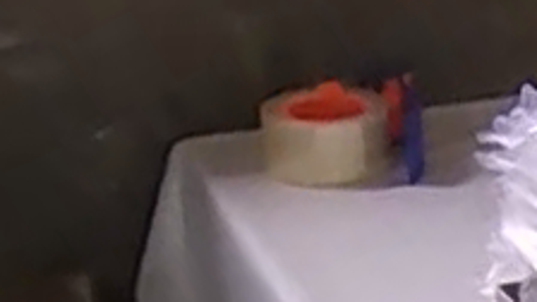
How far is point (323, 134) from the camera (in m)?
1.14
